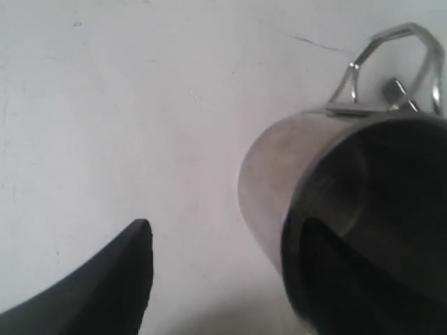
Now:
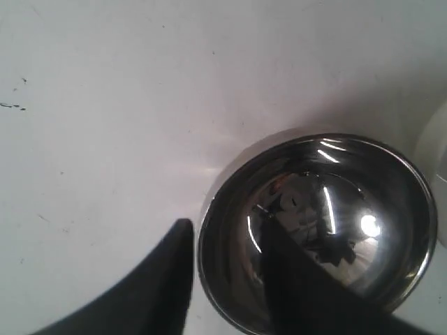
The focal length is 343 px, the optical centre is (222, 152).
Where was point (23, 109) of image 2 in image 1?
out of view
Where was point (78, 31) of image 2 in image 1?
out of view
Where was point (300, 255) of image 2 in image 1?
on the gripper
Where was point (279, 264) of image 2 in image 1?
on the gripper
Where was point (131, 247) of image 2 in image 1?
out of view
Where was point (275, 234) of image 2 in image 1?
on the gripper
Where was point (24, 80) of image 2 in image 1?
out of view
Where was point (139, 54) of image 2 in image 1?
out of view
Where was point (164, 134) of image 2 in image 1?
out of view
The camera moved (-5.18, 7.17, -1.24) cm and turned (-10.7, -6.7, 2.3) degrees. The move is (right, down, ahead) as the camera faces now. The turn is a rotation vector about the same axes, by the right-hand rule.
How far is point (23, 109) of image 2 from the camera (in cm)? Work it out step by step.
Match in image 1: out of view, so can't triangulate
Depth ≈ 20.0 cm
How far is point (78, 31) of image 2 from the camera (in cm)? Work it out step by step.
Match in image 1: out of view, so can't triangulate
Depth ≈ 19.1 cm
